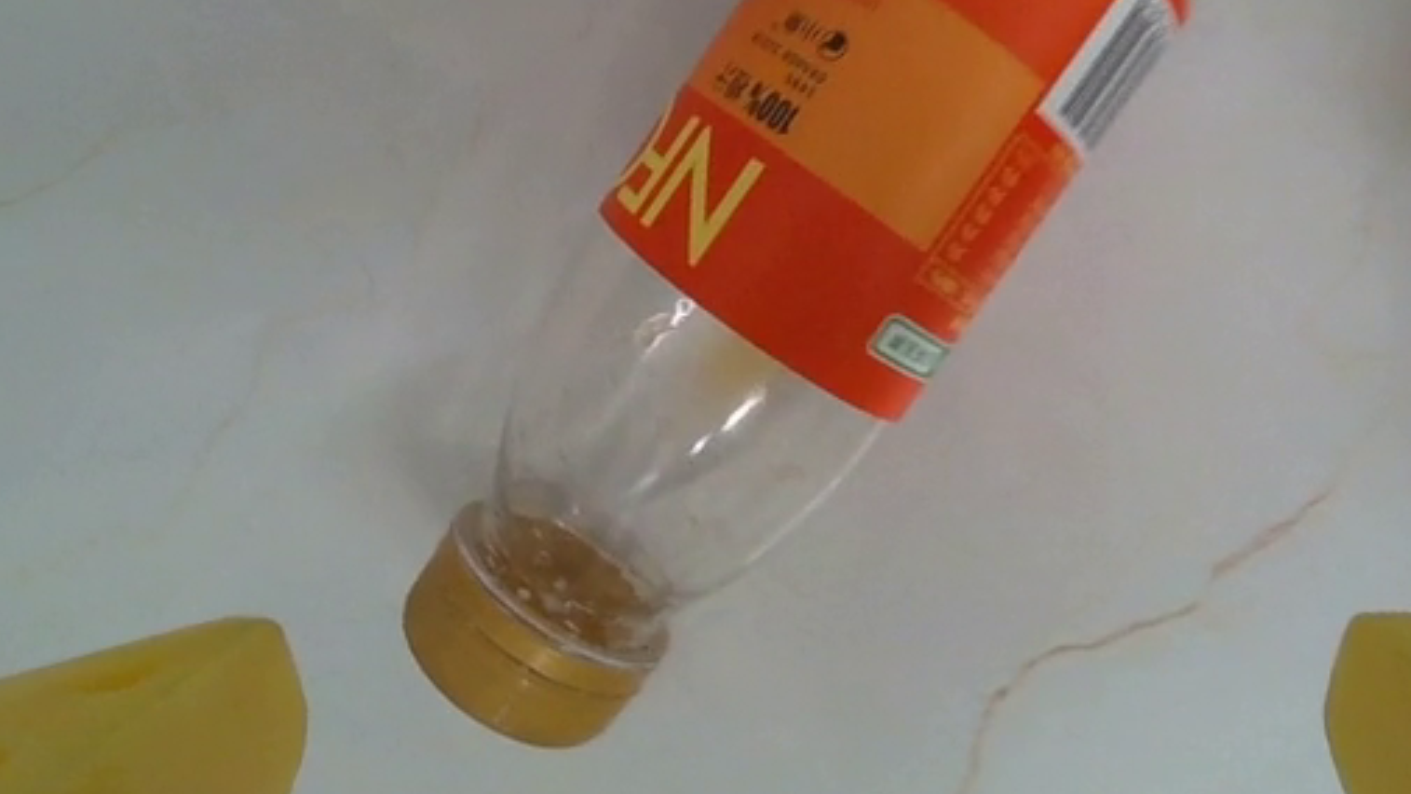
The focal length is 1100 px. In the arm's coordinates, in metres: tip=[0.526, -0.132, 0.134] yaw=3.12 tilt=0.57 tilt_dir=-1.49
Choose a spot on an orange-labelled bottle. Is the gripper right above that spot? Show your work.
Orange-labelled bottle: at (850, 183)
Spot straight below the gripper: (852, 528)
Gap right in the picture: about 0.003 m
Gap up in the picture: about 0.052 m
Picture right, in the arm's axes = (cos(yaw), sin(yaw)) = (cos(3.12), sin(3.12)) = (-1.000, 0.022)
Picture up, in the arm's axes = (-sin(yaw), cos(yaw)) = (-0.022, -1.000)
Move = gap right * picture right + gap up * picture up = 0.003 * (-1.000, 0.022) + 0.052 * (-0.022, -1.000) = (-0.004, -0.052) m
New position = tip + move = (0.526, -0.132) + (-0.004, -0.052) = (0.522, -0.184) m
Length of the move = sqrt((-0.004)^2 + (-0.052)^2) = 0.052 m
Lined up (within 0.02 m)? 0.052 >= 0.02, so no
